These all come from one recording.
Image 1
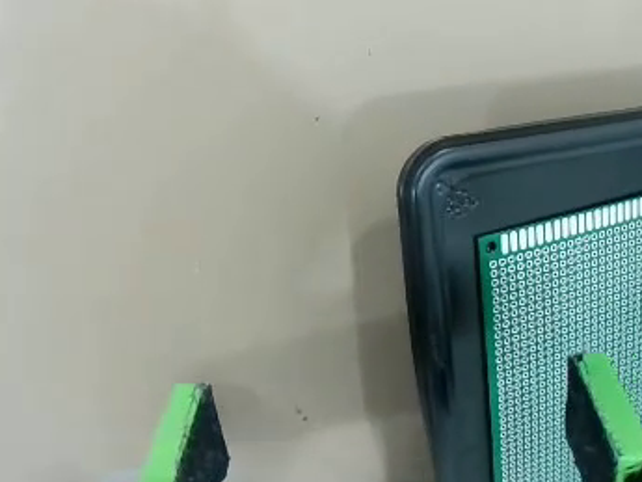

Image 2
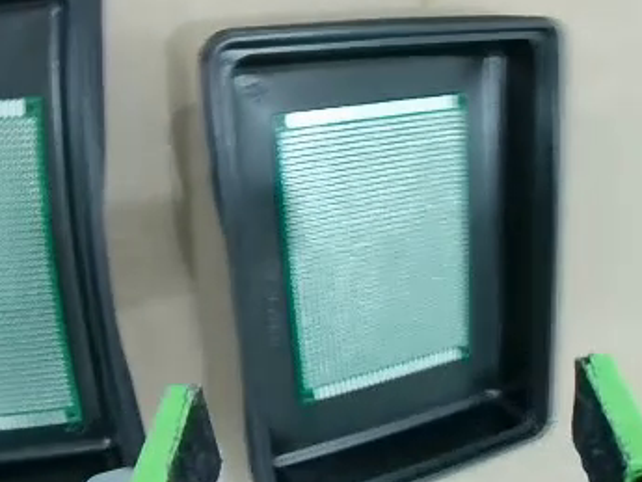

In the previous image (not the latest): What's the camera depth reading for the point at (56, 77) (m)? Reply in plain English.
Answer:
Maybe 0.120 metres.
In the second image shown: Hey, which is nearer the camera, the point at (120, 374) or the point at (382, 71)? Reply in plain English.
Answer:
The point at (120, 374) is nearer.
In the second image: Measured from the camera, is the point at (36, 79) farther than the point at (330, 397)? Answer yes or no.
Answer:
no
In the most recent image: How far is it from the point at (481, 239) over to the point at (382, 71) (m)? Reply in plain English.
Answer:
About 0.086 metres.
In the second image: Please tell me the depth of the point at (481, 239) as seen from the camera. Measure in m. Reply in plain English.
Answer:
About 0.283 metres from the camera.
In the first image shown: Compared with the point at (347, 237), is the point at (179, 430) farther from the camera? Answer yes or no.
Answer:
no
